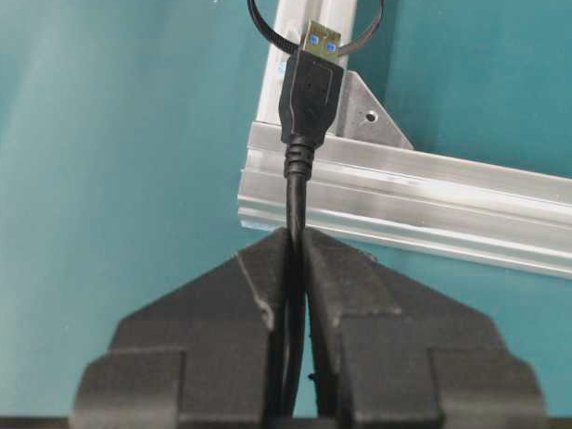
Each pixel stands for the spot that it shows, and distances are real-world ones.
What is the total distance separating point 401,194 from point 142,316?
0.14m

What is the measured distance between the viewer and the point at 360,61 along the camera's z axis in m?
0.26

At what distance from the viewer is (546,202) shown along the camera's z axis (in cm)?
21.8

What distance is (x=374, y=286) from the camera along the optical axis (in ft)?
0.35

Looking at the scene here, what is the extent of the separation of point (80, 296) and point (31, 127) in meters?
0.07

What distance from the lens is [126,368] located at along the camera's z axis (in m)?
0.08

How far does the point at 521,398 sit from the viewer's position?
0.08m

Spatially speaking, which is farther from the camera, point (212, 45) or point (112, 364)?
point (212, 45)

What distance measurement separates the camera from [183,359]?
8.2cm

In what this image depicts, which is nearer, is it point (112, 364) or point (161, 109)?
point (112, 364)

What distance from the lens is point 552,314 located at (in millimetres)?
232

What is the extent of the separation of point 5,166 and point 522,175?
0.20 m

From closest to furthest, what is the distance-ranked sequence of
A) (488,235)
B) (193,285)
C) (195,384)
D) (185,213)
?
(195,384) → (193,285) → (488,235) → (185,213)

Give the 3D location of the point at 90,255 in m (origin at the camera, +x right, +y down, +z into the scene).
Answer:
(-0.075, 0.016, 0.229)

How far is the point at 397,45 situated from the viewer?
263mm

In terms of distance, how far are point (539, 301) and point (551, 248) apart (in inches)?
1.20

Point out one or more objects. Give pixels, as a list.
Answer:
- wire (297, 218)

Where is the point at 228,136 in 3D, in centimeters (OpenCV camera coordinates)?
(-2.3, -3.2, 24.6)
